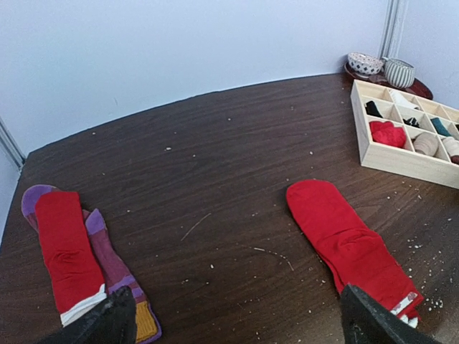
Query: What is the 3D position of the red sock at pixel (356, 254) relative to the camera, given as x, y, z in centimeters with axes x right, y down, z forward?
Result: 14.4, 9.2, 25.7
